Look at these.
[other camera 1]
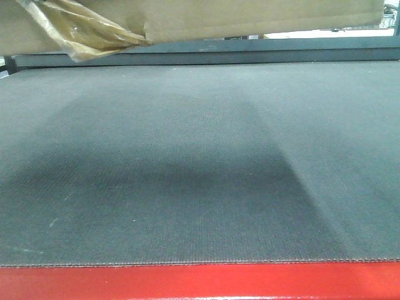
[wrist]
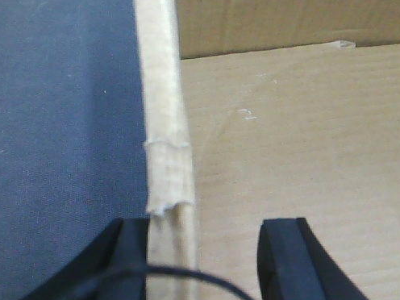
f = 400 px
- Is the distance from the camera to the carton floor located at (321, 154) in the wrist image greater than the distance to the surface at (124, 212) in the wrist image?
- No
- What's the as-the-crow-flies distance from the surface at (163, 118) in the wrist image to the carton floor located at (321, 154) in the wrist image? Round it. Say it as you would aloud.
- Twenty-two centimetres
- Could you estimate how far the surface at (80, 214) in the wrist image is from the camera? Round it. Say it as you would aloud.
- Forty-one centimetres
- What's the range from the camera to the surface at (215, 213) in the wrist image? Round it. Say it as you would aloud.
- Twenty-eight centimetres
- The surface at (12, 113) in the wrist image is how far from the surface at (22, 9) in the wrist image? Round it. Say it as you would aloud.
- Eighteen centimetres
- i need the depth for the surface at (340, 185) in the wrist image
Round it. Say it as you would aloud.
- Twenty-eight centimetres
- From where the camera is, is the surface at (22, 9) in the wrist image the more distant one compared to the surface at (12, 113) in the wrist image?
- Yes
